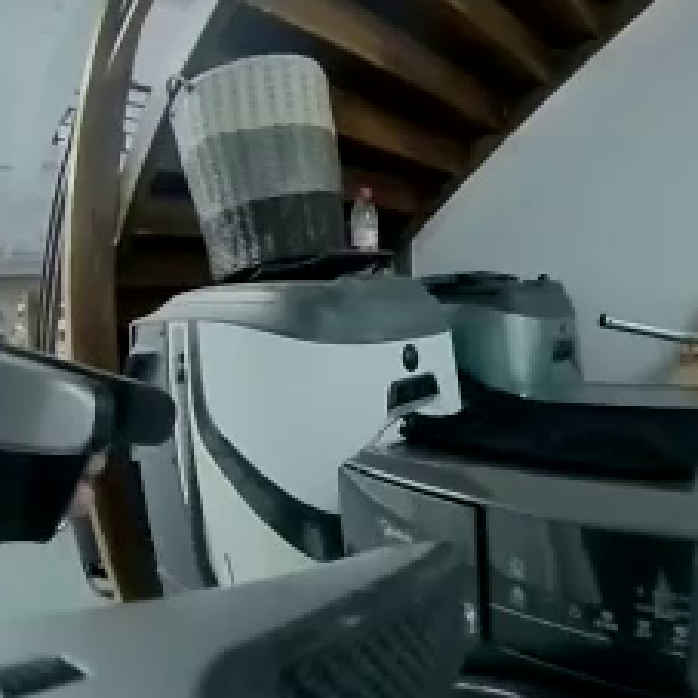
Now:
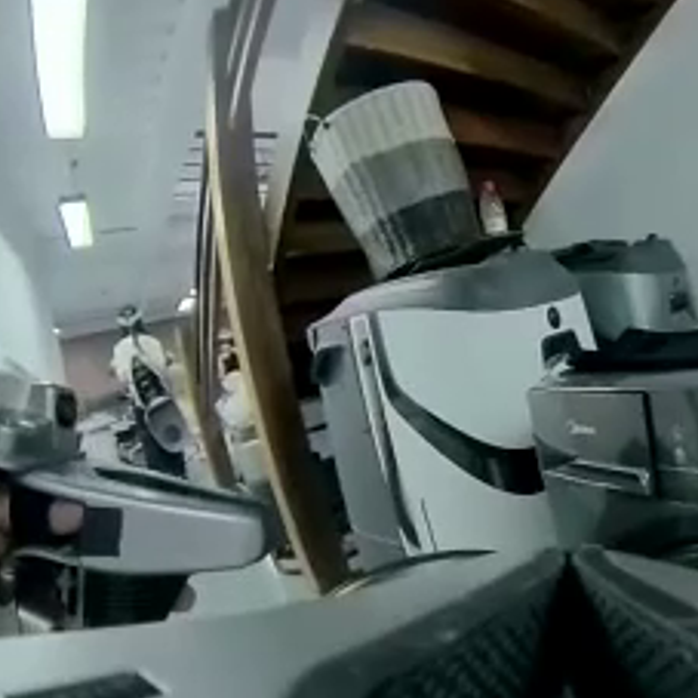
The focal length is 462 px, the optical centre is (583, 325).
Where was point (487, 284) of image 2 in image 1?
[333, 308]
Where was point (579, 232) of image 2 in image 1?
[463, 260]
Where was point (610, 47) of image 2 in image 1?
[536, 71]
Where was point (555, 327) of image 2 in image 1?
[409, 369]
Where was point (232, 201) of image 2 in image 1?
[88, 157]
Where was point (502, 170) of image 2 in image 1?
[396, 178]
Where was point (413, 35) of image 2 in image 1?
[321, 9]
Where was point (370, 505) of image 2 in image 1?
[173, 550]
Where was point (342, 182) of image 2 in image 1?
[195, 158]
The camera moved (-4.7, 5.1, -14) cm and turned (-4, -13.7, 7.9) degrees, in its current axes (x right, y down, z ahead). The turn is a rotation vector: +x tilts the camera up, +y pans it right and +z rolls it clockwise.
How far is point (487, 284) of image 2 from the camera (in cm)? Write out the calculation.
Match in image 1: (333, 308)
Lens distortion: too large to triangulate
Depth by eye ≈ 97.5 cm
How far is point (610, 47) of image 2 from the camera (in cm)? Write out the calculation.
Match in image 1: (536, 71)
Lens distortion: too large to triangulate
Depth by eye ≈ 178.5 cm
